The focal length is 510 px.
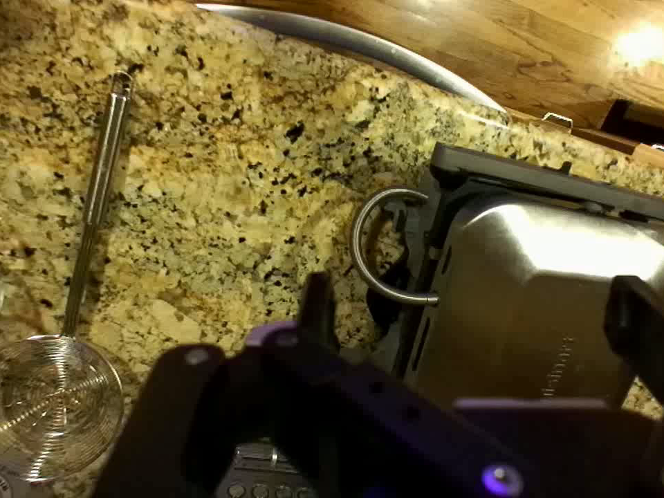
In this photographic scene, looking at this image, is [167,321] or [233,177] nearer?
[233,177]

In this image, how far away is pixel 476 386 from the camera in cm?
41.6

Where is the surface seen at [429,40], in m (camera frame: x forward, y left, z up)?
(1.343, -0.263, 0.559)

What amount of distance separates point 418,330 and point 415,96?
21.9cm

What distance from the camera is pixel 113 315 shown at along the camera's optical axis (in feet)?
1.744

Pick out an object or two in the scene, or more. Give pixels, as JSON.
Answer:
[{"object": "wire strainer", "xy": [43, 407]}]

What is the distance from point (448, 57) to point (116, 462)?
1436mm

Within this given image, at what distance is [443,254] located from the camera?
0.402 meters

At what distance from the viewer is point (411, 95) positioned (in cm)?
47.4

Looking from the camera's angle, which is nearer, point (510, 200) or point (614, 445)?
point (614, 445)

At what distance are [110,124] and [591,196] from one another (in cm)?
40.1

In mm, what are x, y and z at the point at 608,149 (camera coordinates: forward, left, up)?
(522, -297, 107)

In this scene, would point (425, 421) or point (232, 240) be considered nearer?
point (425, 421)

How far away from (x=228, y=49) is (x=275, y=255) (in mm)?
197

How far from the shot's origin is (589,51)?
1.380 m

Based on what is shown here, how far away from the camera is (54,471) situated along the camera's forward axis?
57.9 centimetres

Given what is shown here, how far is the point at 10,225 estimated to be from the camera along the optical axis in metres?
0.489

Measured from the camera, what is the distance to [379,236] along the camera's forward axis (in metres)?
0.523
